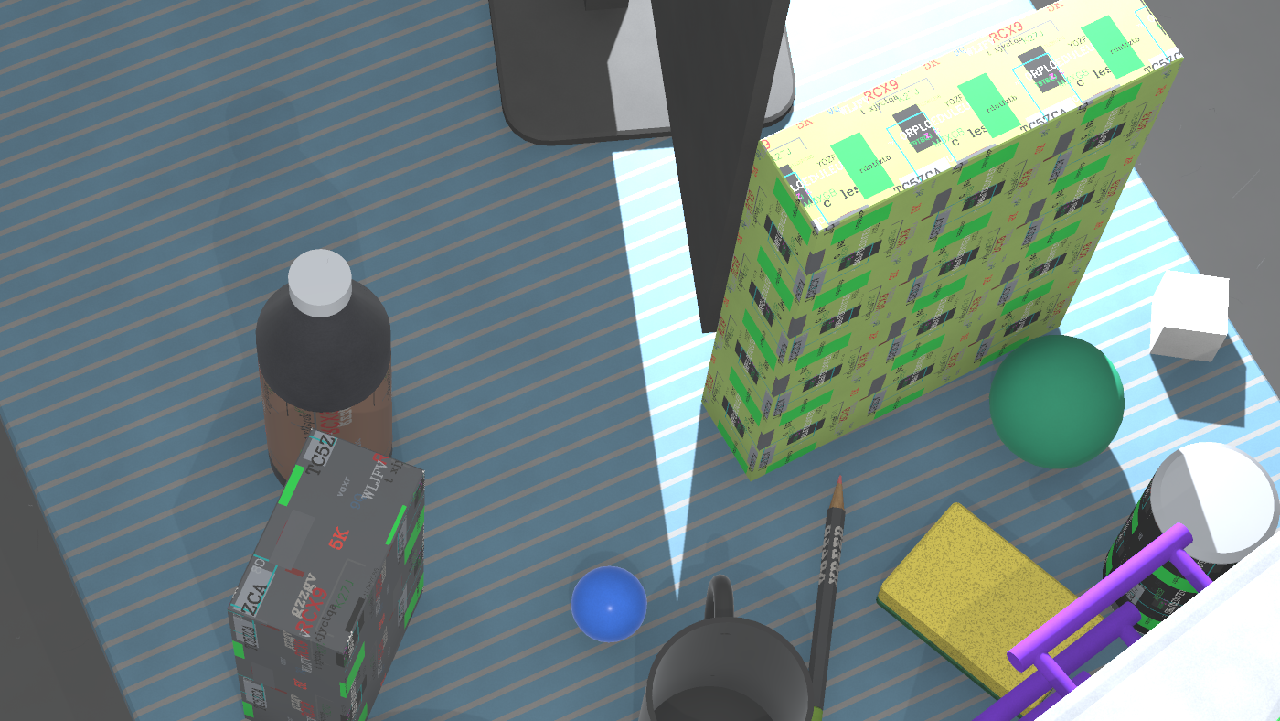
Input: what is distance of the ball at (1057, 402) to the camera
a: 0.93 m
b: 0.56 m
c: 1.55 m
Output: c
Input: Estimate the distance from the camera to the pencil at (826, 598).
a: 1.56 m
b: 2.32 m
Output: a
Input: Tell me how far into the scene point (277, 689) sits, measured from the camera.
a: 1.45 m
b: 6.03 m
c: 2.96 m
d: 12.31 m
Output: a
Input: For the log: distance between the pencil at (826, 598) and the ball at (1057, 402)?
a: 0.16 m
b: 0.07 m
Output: a
